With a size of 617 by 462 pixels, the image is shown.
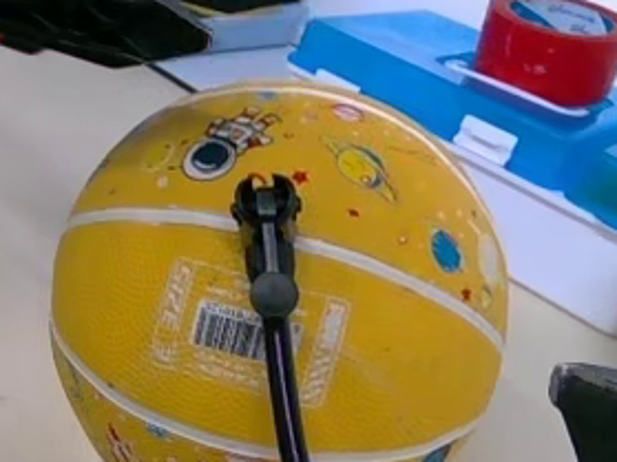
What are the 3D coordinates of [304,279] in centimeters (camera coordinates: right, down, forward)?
(-0.2, 1.4, 24.7)

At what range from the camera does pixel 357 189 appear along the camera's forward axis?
0.262 meters

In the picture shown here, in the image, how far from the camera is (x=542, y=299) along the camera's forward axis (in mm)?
562

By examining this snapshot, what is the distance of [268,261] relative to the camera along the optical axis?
0.234 m

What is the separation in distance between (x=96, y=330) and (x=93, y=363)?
10 mm

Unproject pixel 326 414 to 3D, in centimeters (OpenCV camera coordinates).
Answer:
(0.5, 5.3, 25.1)

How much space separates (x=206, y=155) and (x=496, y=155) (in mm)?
323

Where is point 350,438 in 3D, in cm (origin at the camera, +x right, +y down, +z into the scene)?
(1.2, 6.1, 25.6)

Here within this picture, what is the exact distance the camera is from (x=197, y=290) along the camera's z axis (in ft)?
0.814

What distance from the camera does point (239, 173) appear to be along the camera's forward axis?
260mm

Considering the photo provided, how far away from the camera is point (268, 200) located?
0.242 m

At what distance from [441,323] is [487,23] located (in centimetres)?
40.9

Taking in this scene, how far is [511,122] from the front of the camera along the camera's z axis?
0.552m

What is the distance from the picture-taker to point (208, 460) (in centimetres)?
25.3

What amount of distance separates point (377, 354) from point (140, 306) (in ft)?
0.230

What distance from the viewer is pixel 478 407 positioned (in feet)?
0.953

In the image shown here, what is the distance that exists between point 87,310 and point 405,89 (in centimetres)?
37.2

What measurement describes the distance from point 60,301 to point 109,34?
8.8 centimetres
